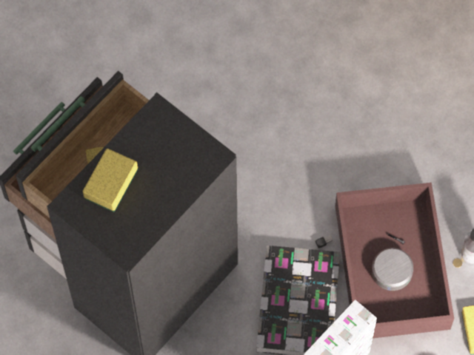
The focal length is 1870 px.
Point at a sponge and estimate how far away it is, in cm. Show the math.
Location: (110, 180)
Edge pixels: (97, 204), (123, 156)
Size in the image = sqrt((123 - 97)^2 + (204 - 156)^2) = 55 px
Real size ≈ 9.9 cm
Depth = focal length * real size / size in the image = 1870 * 9.9 / 55 = 336.6 cm
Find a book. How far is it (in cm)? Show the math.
Location: (296, 299)
Edge pixels: (261, 298), (334, 305)
Size in the image = sqrt((334 - 261)^2 + (305 - 298)^2) = 73 px
Real size ≈ 15.1 cm
Depth = focal length * real size / size in the image = 1870 * 15.1 / 73 = 386.8 cm
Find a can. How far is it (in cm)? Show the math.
Location: (392, 269)
Edge pixels: (392, 248), (392, 290)
Size in the image = 290 - 248 = 42 px
Real size ≈ 8.9 cm
Depth = focal length * real size / size in the image = 1870 * 8.9 / 42 = 396.3 cm
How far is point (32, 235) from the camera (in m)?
3.681
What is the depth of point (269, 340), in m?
3.812
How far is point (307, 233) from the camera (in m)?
3.935
